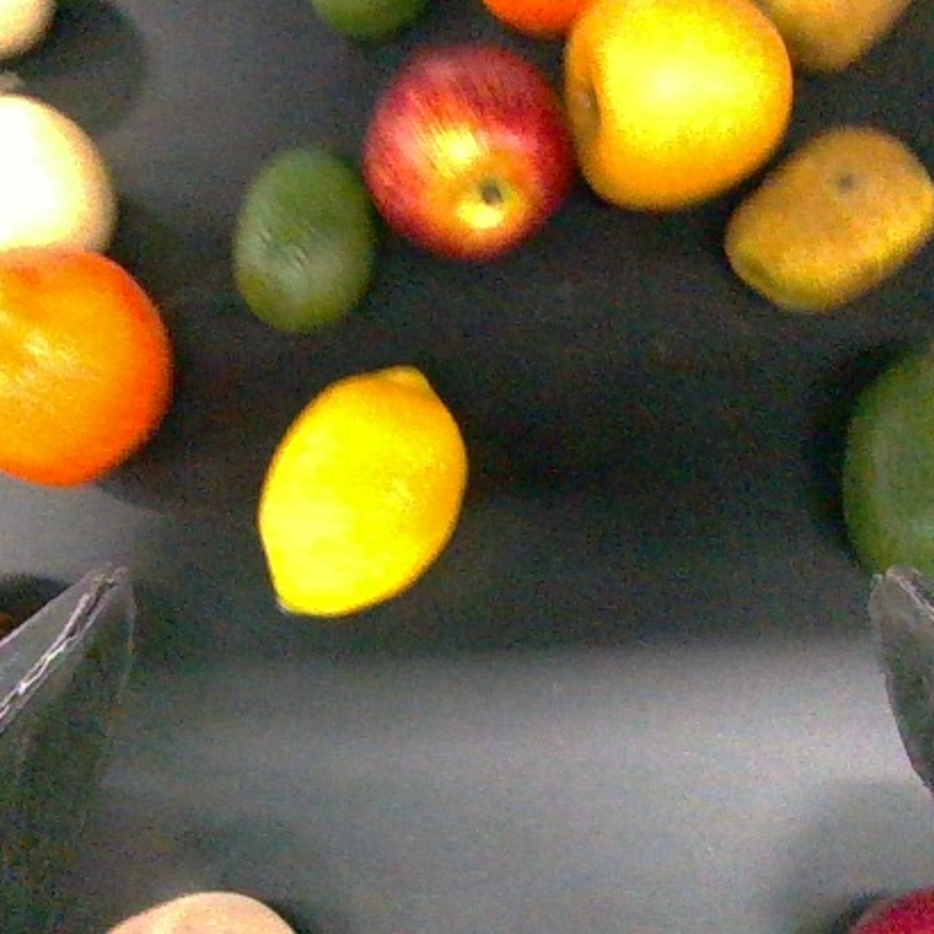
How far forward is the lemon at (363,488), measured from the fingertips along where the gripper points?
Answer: 168 mm
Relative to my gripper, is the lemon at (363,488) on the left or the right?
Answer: left
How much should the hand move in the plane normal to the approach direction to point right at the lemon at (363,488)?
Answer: left by 28 mm; down by 106 mm
